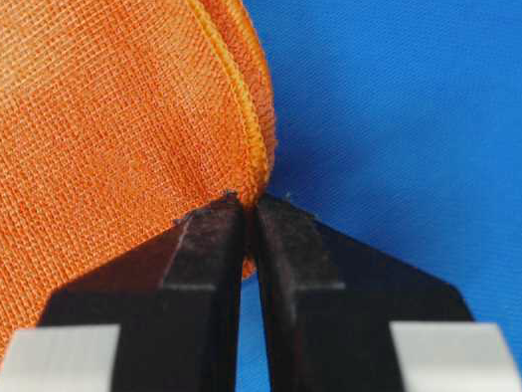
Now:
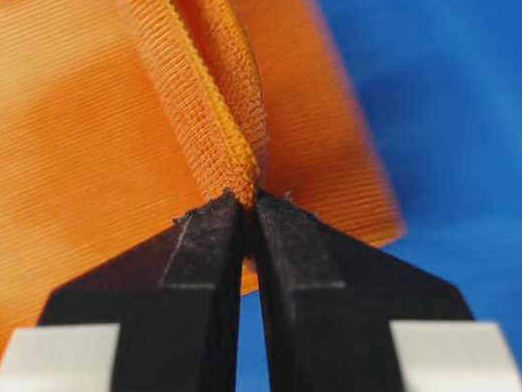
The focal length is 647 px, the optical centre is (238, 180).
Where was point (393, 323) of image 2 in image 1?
on the gripper
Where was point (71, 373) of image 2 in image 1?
on the gripper
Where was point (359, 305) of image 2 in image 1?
on the gripper
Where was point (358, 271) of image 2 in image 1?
on the gripper
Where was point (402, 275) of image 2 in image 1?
on the gripper
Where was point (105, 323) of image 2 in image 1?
on the gripper
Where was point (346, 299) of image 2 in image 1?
on the gripper
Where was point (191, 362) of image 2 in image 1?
on the gripper
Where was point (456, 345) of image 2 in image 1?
on the gripper
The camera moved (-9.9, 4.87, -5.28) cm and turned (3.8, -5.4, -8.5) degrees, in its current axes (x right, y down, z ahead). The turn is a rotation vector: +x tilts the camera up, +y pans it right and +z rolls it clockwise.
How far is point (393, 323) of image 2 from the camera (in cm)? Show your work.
In image 1: it moves with the camera, so can't triangulate
Depth by eye ≈ 8.5 cm
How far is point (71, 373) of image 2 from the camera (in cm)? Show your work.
In image 1: it moves with the camera, so can't triangulate
Depth by eye ≈ 7.8 cm
